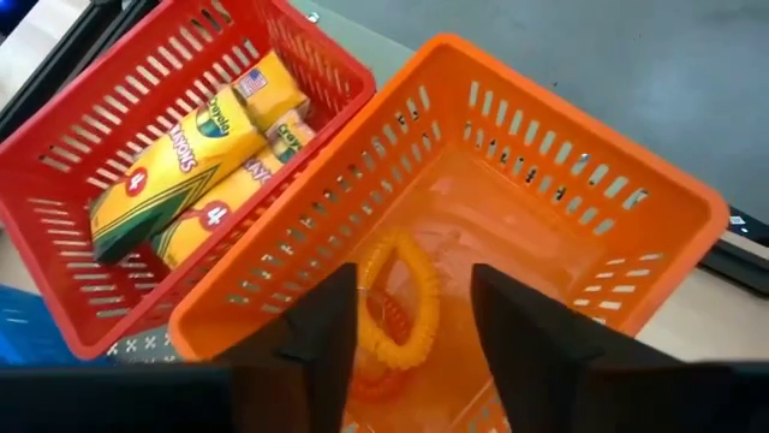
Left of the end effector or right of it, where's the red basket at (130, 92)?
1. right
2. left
2
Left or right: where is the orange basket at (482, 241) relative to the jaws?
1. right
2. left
1
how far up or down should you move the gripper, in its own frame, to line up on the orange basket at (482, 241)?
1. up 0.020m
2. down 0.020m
2
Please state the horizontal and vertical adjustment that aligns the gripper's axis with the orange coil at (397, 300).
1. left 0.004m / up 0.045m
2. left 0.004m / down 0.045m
2
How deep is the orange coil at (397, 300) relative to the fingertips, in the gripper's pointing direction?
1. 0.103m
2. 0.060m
2
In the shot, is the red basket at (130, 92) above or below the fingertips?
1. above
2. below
1
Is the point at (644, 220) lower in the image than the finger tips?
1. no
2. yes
1
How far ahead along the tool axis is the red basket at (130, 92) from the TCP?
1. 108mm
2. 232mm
1
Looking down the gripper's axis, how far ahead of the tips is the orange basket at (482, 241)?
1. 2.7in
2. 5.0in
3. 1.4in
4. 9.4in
1
